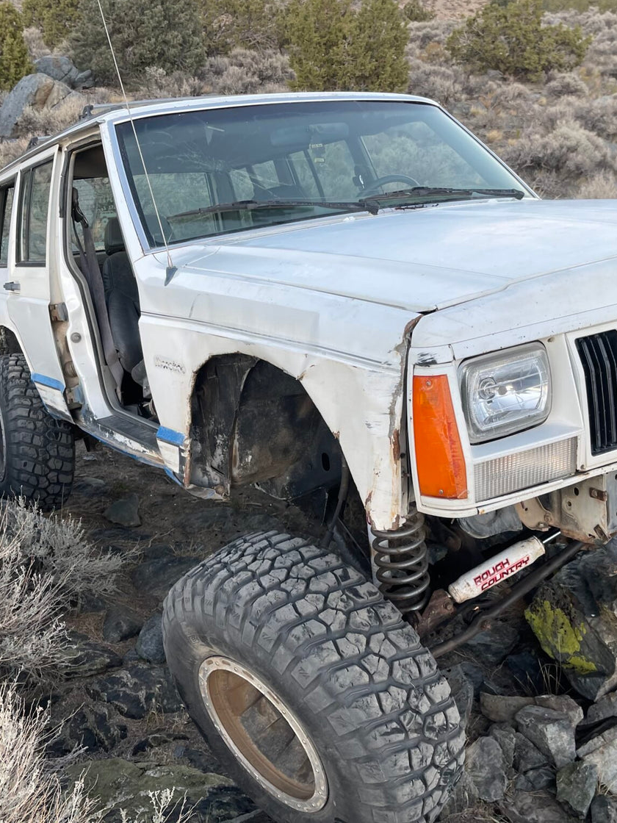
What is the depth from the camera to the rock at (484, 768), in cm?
288.1
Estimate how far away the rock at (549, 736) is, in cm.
302.3
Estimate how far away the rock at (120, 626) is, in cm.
382.4
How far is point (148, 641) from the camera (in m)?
3.60
